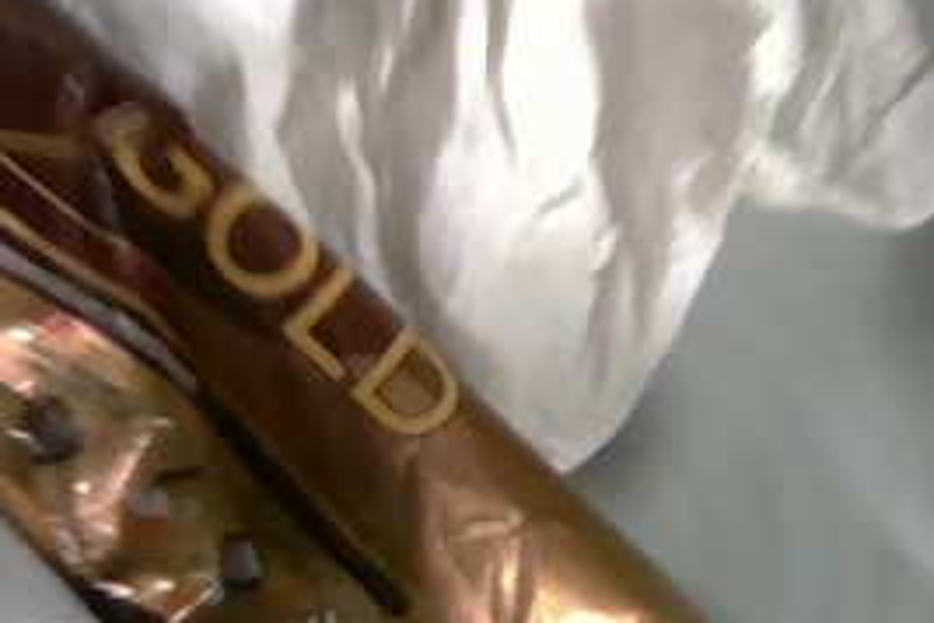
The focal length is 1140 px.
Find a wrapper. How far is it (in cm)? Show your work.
Pixel: (222, 439)
Edges: (85, 602), (361, 291)
Size in the image = sqrt((361 - 85)^2 + (602 - 291)^2) = 416 px
Physical size ≈ 3.2 cm
Depth = focal length * physical size / size in the image = 1140 * 3.2 / 416 = 8.8 cm
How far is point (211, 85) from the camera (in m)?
0.113
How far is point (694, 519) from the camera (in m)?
0.134
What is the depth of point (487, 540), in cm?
9.2
